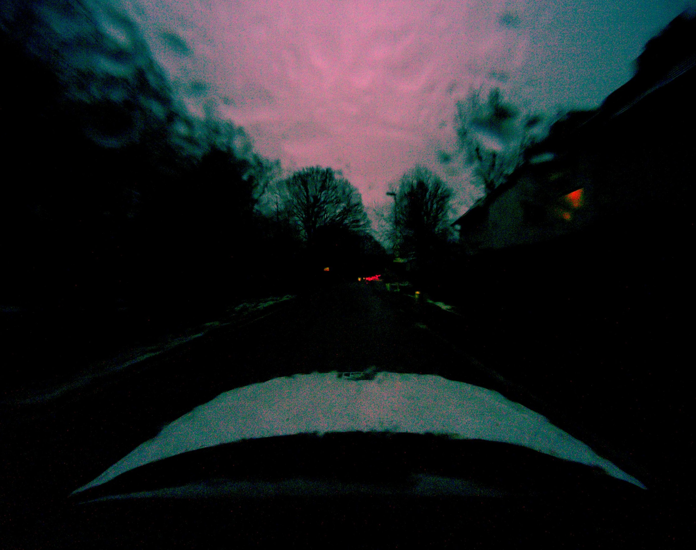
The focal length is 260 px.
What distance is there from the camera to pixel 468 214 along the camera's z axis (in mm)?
14840

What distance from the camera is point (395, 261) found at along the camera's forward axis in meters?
20.1

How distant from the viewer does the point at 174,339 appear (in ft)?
21.4

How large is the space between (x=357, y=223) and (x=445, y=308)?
2738 centimetres

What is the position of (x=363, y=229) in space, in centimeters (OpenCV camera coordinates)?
(182, -706, 4243)

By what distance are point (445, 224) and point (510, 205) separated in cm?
1023

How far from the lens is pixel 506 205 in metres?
13.4

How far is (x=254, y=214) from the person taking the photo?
16065 mm

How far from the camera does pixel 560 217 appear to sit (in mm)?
12765

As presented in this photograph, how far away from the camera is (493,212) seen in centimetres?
1337

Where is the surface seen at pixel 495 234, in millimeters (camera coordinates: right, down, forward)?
(7288, -1992, 13303)

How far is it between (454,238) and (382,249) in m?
8.47

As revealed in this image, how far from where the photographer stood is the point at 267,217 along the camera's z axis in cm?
2138

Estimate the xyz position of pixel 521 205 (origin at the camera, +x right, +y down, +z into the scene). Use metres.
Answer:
(8.69, -3.44, 13.38)

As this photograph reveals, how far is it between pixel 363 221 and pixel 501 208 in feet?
93.7

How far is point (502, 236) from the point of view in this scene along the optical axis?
43.6 ft

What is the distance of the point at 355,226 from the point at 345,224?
1631mm
